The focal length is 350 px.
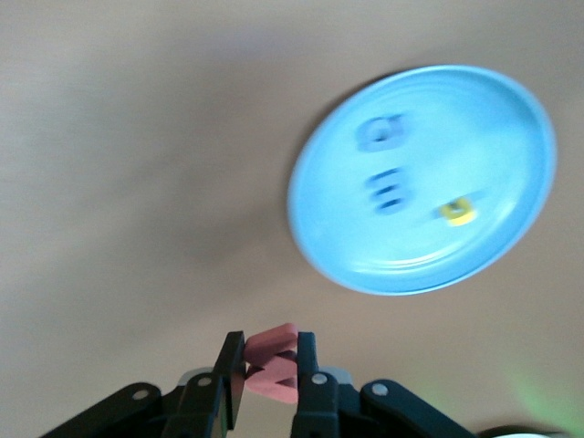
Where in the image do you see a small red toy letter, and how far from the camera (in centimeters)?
(272, 362), 14.9 centimeters

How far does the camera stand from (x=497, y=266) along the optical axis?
0.34m

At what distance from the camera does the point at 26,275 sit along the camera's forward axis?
32.8 cm

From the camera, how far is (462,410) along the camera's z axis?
0.48 m

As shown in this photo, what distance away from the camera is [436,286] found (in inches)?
12.65

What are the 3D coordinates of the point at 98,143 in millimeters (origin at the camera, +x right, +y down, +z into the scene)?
(-147, -58, 263)

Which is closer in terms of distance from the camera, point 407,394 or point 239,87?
point 407,394

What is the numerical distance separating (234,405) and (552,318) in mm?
405

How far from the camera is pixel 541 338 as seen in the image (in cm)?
40.6

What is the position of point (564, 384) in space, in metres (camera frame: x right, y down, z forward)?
(0.354, 0.215, 0.459)

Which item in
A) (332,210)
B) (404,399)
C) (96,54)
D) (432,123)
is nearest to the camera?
(404,399)

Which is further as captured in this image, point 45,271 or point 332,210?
point 45,271

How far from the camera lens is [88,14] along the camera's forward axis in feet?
0.72

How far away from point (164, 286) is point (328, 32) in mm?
264

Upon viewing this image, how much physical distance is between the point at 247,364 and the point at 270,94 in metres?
0.18

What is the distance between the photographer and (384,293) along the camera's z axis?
322mm

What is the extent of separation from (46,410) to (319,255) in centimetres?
42.8

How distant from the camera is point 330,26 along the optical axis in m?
0.23
